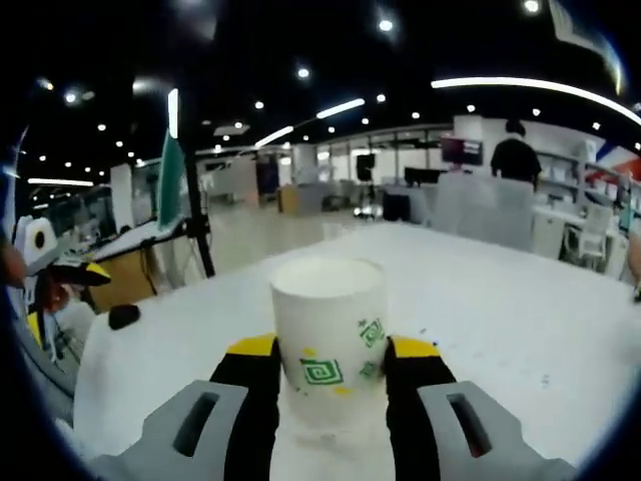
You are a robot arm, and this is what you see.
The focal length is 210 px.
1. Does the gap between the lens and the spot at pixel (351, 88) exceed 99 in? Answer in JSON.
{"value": true}
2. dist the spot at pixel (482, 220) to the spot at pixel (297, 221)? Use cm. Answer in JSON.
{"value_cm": 441.6}
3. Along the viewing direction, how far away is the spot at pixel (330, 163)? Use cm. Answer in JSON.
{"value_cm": 574.1}
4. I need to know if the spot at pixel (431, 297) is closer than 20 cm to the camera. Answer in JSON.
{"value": false}
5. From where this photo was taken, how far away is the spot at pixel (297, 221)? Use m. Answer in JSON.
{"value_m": 4.864}
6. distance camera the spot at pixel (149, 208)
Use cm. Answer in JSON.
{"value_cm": 482.4}
